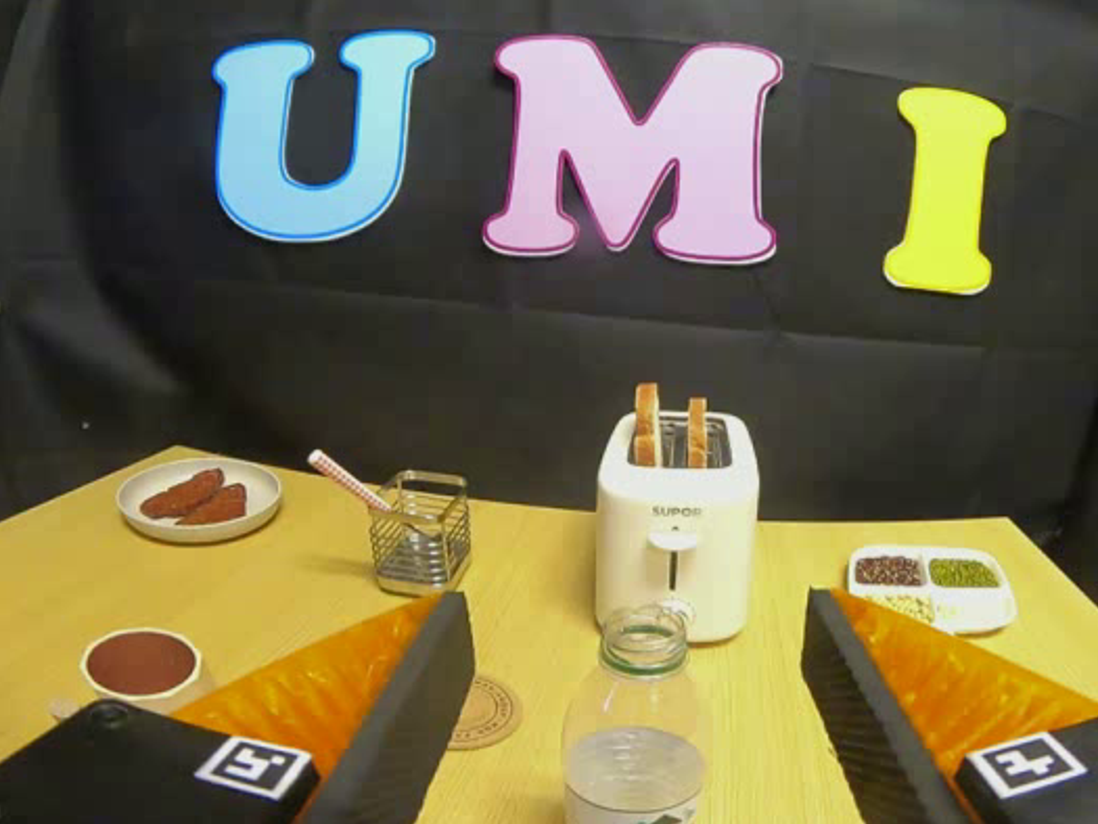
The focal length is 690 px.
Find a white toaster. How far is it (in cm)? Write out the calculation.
Location: (680, 513)
Edge pixels: (596, 521), (754, 530)
Size in pixels = √((754 − 596)² + (530 − 521)²) = 158 px
Physical size ≈ 11.8 cm
Depth = focal length × physical size ÷ size in pixels = 690 × 11.8 ÷ 158 = 51.5 cm
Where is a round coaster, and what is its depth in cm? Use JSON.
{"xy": [486, 722], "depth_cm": 36.5}
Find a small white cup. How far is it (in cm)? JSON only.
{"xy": [132, 666], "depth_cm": 27.1}
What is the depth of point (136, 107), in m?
0.79
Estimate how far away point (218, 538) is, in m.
0.60
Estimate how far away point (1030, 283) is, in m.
0.82
